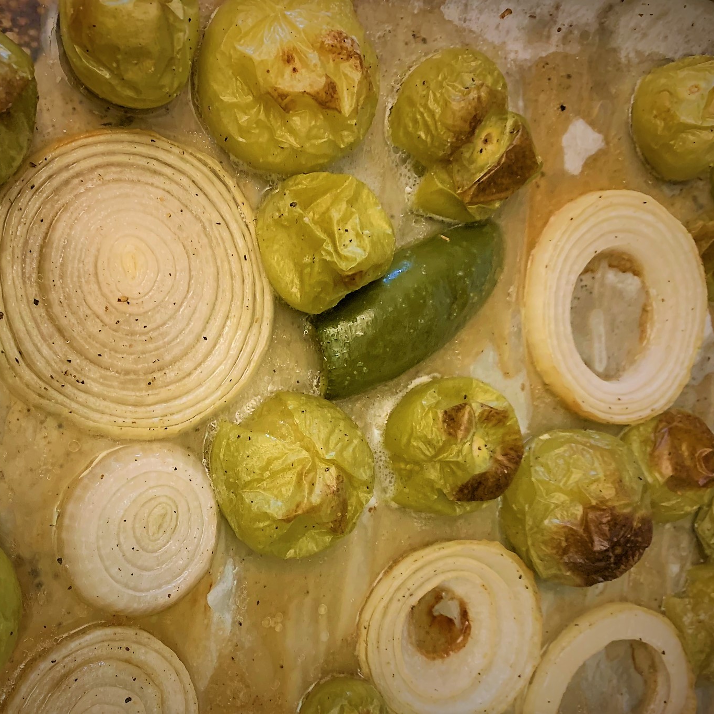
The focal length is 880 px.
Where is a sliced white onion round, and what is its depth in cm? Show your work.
Location: (122, 284)
Opposite edges: (58, 144), (189, 426)
Span in pixels = sqrt((189 - 58)^2 + (426 - 144)^2) = 311 px
Physical span ≈ 8.0 cm
Depth = focal length * physical span / span in pixels = 880 * 8.0 / 311 = 22.6 cm
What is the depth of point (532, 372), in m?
0.286
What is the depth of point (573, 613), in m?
0.296
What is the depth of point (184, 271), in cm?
23.3
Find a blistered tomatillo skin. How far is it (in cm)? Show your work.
Location: (292, 475)
Opposite edges: (235, 531), (350, 418)
Span in pixels = sqrt((350 - 235)^2 + (531 - 418)^2) = 161 px
Physical span ≈ 4.3 cm
Depth = focal length * physical span / span in pixels = 880 * 4.3 / 161 = 23.5 cm
